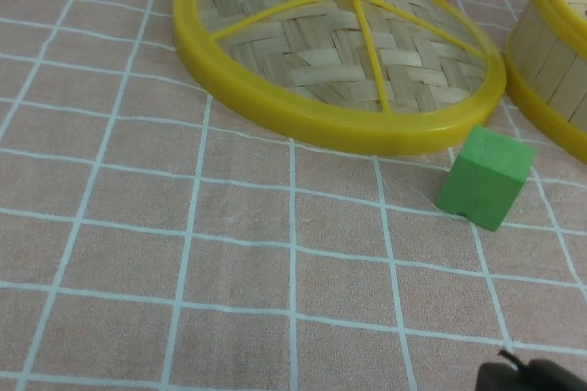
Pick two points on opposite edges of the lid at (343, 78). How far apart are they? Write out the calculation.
Actual size ≈ 20.5 cm
Edges: (193, 78), (505, 78)
Apparent size = 505 − 193 = 312 px
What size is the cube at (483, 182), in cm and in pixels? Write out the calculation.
Actual size ≈ 4.6 cm
Edges: (466, 218), (506, 137)
Apparent size = √((506 − 466)² + (218 − 137)²) = 90 px
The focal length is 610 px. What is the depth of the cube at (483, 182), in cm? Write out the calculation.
Depth = focal length × actual size ÷ apparent size = 610 × 4.6 ÷ 90 = 31.2 cm
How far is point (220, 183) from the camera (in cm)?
30.5
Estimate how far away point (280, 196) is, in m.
0.307
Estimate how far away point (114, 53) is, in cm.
36.6
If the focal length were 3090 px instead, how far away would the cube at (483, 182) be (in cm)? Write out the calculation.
Depth = focal length × actual size ÷ apparent size = 3090 × 4.6 ÷ 90 = 157.9 cm
